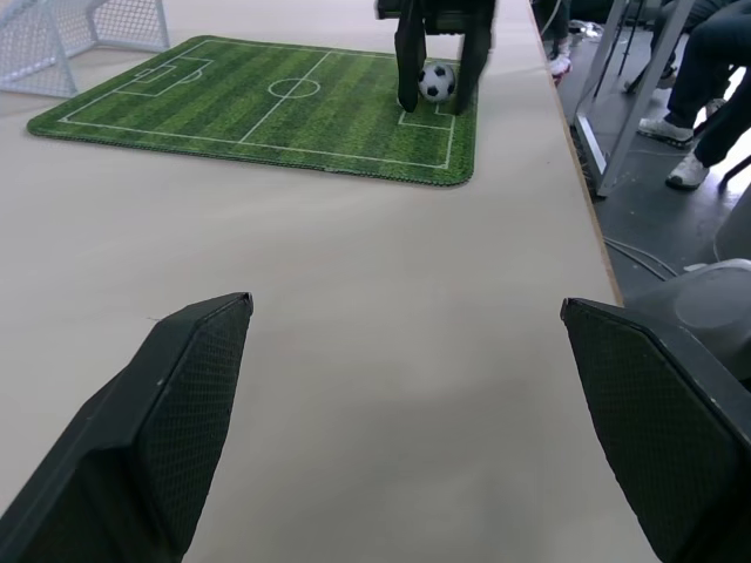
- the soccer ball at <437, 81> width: 2.1 cm
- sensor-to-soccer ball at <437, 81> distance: 26.7 cm
